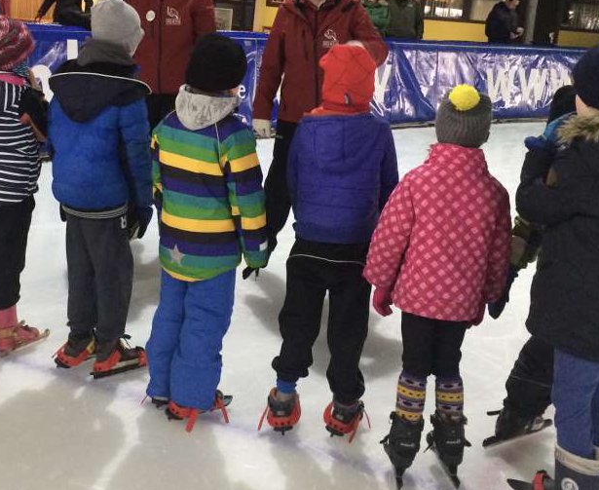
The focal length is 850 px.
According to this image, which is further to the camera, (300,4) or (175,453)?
(300,4)

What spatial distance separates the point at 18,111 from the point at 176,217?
70 cm

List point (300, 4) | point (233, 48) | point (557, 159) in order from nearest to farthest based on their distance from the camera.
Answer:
point (557, 159)
point (233, 48)
point (300, 4)

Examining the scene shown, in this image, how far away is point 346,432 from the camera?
2519 millimetres

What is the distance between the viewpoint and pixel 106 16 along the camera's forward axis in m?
2.48

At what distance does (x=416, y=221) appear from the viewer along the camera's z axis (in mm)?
2132

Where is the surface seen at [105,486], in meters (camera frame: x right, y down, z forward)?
(-0.50, 0.62, 2.16)

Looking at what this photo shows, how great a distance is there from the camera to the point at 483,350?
3.33 metres

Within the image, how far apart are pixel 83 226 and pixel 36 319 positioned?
2.40ft

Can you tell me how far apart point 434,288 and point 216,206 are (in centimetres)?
65

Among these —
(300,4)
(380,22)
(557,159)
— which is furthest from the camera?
(380,22)

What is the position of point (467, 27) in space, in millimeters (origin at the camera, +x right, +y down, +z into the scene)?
(3596, -4641, 18181)

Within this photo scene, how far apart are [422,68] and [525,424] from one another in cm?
689

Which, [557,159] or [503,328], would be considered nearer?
[557,159]

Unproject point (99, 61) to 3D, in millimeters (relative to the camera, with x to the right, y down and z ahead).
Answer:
(-592, -543, 2493)

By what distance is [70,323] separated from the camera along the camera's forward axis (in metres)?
2.82

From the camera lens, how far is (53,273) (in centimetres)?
371

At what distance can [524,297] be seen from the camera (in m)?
4.04

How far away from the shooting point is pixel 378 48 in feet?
11.7

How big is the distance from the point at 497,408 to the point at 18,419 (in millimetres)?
1532

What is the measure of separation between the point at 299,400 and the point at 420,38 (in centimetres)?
864

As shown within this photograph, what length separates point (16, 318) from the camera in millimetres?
2912
